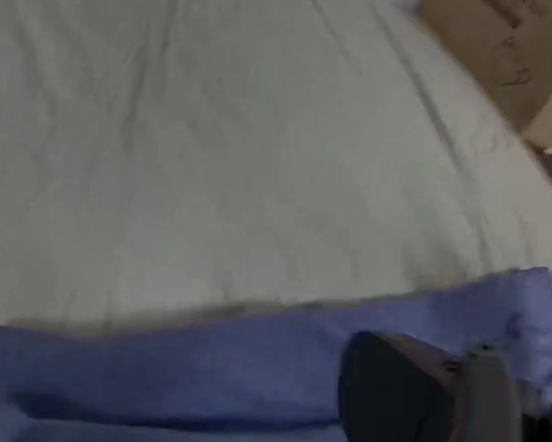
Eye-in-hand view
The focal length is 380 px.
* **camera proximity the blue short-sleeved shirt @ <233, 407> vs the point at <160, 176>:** the blue short-sleeved shirt @ <233, 407>
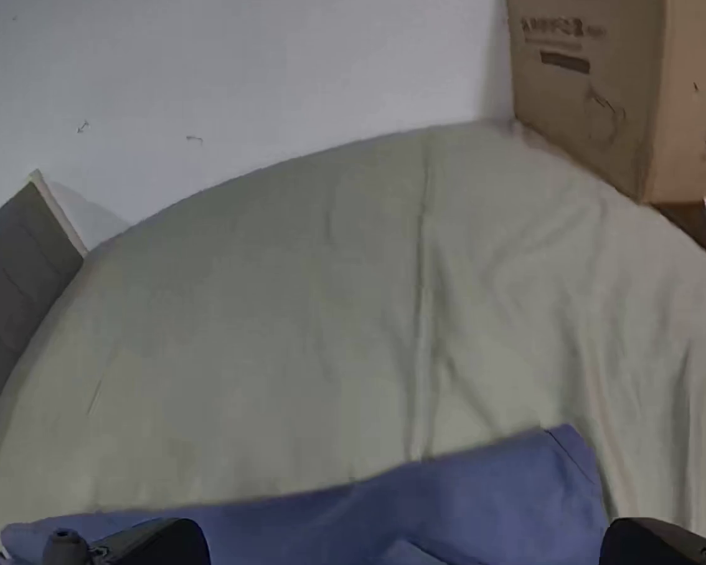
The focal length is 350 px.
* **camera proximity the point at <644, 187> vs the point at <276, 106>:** the point at <644, 187>
